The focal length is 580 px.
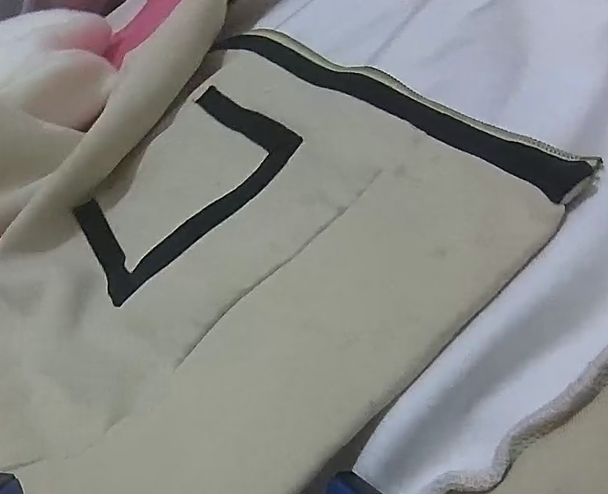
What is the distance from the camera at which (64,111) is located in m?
0.451

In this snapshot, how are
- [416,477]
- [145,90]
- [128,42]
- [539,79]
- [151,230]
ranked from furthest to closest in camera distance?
1. [128,42]
2. [145,90]
3. [151,230]
4. [539,79]
5. [416,477]

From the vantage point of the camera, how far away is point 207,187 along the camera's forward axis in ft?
0.976

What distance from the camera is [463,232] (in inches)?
7.37

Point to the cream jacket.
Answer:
(229, 276)

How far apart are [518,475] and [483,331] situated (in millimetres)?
40

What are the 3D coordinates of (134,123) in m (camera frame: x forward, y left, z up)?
(0.368, 0.107, 0.083)

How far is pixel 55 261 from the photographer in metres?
0.325

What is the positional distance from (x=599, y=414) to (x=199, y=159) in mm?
246

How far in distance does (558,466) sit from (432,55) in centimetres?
19.6

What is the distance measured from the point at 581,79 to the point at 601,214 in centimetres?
6.5

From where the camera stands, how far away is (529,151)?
0.192 m

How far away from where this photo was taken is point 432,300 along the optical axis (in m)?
0.175

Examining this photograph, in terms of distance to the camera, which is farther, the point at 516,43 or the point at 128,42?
the point at 128,42

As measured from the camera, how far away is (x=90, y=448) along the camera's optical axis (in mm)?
191

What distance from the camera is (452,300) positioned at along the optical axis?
171 mm

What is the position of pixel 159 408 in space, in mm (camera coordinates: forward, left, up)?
(192, 49, -55)
